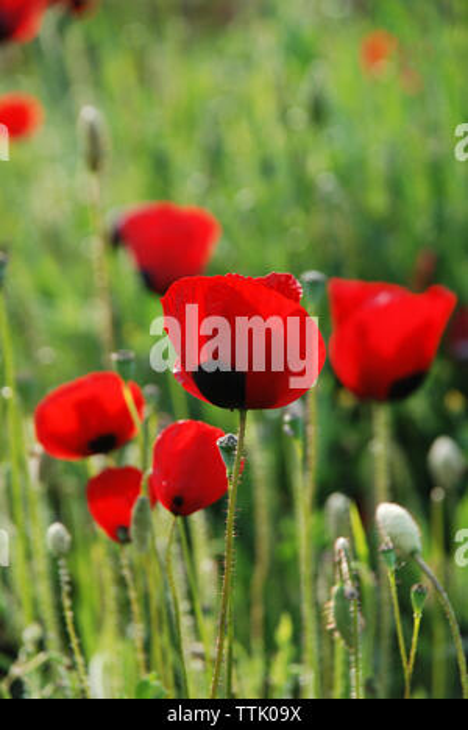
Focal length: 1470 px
1. which one is more distant the red poppy flower at x=242, y=348 or the out-of-focus flower at x=386, y=336
out-of-focus flower
2. How far is the thin green stalk at x=379, y=499 from where the picture was taken, in cm? Just the number.
75.5
3. What distance separates the poppy stem at x=230, y=557 from the camera, in cm? Just the number.
55.3
4. Need the farther of the spot at x=262, y=322 and the spot at x=454, y=368 from the camera.
spot at x=454, y=368
